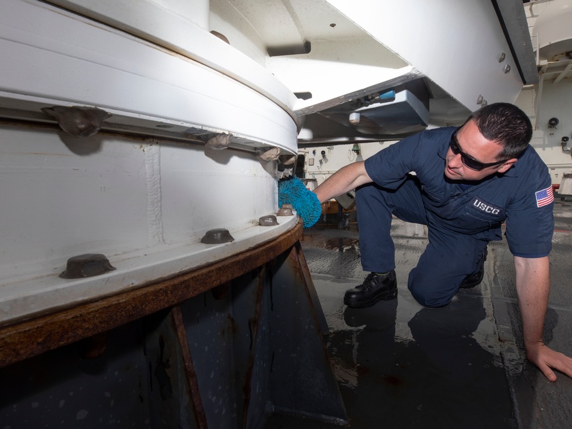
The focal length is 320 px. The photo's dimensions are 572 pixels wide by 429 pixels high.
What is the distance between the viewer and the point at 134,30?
1.64 ft

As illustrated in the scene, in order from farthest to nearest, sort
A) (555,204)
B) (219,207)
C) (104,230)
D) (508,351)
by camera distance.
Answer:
1. (555,204)
2. (508,351)
3. (219,207)
4. (104,230)

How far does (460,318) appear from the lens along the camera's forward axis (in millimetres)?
1509

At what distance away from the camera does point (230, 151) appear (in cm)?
79

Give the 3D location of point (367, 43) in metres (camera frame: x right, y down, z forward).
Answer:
(0.27, -0.56, 1.05)

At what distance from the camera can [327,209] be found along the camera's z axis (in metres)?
4.49

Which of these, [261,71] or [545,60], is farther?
[545,60]

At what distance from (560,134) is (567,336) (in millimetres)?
9496

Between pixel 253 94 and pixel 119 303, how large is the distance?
543mm

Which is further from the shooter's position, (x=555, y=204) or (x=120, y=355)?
(x=555, y=204)

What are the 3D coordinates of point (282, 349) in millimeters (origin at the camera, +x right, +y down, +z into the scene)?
(-9, 393, 938)

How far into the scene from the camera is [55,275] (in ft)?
1.49

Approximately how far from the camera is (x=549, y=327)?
1.42 meters

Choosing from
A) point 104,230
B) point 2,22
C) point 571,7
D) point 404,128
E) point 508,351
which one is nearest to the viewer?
point 2,22

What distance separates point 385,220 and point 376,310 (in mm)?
488

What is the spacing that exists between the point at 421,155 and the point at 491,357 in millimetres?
853

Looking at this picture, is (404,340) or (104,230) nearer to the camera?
(104,230)

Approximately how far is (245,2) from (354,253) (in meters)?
2.15

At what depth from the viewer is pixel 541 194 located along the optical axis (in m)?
1.23

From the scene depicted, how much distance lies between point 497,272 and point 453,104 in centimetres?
121

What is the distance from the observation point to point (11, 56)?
0.38 m

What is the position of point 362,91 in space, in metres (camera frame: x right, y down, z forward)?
(0.25, -0.40, 1.05)

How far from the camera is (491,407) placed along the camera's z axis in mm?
956
